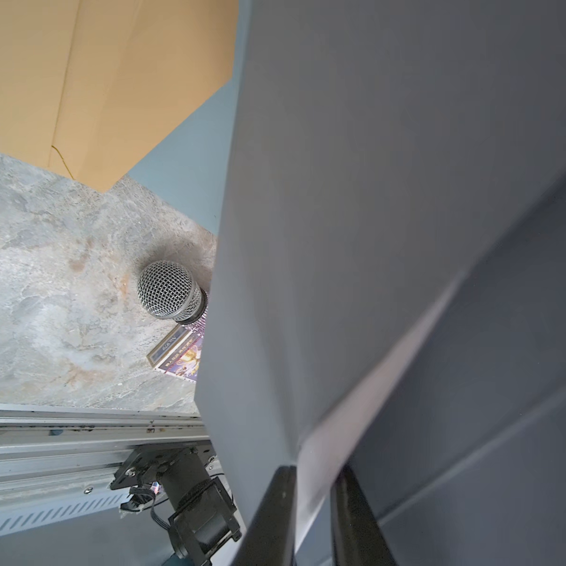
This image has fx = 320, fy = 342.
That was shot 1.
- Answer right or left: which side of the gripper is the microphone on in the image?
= left
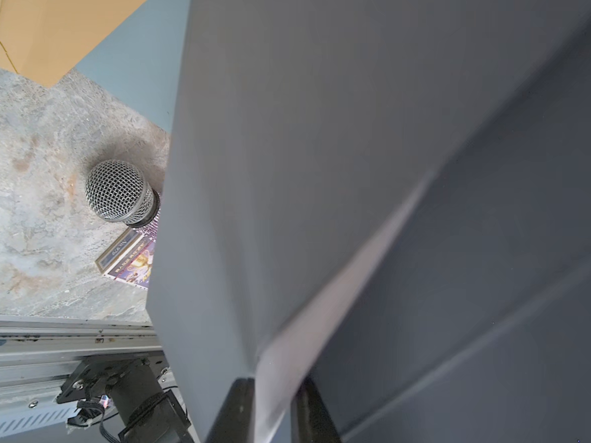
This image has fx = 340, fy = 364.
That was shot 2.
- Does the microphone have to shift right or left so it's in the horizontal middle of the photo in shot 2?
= right
